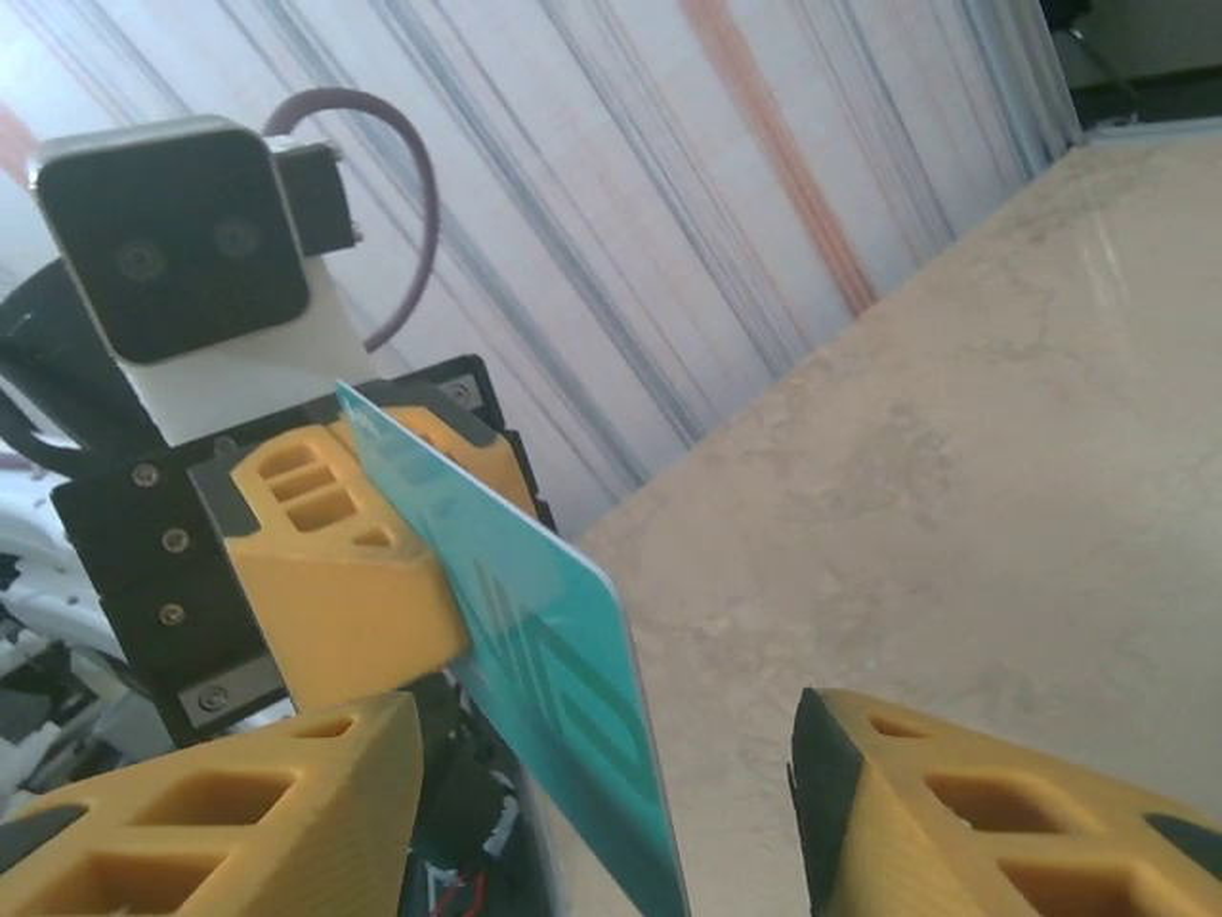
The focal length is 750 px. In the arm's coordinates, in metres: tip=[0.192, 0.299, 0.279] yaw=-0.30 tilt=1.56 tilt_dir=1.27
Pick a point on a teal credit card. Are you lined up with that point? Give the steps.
Teal credit card: pixel (548, 673)
Spot straight below the gripper: (612, 725)
Gap right in the image ≈ 0.001 m
Gap up in the image ≈ -0.005 m (measured parallel to the ground, though from here the point appears above the landing spot)
Image right, in the arm's axes = (cos(yaw), sin(yaw)) = (cos(-0.30), sin(-0.30)) = (0.955, -0.296)
Image up, in the arm's axes = (-sin(yaw), cos(yaw)) = (0.296, 0.955)
Move = gap right × image right + gap up × image up = 0.001 × (0.955, -0.296) + (-0.005) × (0.296, 0.955) = (-0.001, -0.005) m
New position = tip + move = (0.192, 0.299) + (-0.001, -0.005) = (0.191, 0.294) m
Distance to move = √((-0.001)² + (-0.005)²) = 0.005 m
Lined up (within 0.02 m)? 0.005 < 0.02, so yes
